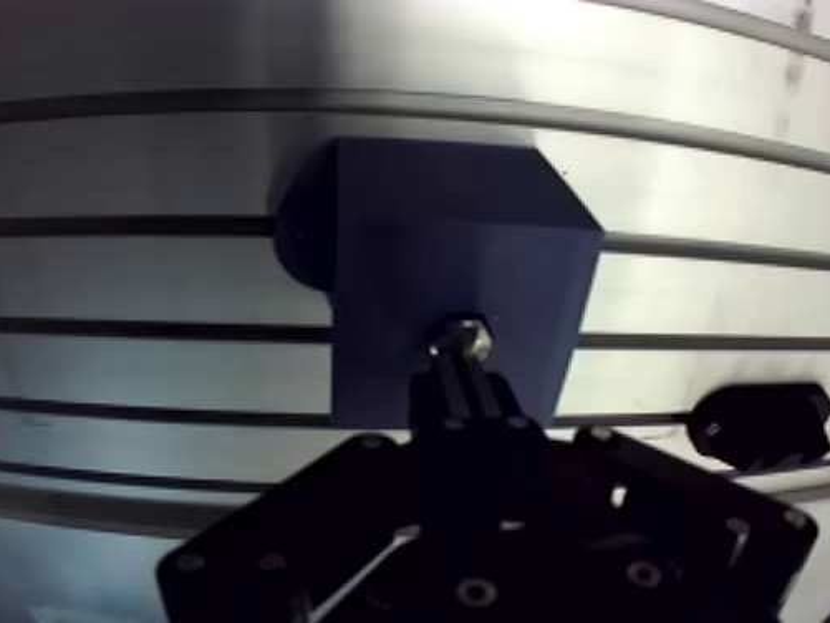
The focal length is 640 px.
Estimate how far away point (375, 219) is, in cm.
16.5
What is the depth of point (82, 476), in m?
0.327
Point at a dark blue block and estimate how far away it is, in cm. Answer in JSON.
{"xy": [468, 234], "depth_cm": 16.6}
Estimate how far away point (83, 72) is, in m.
0.203
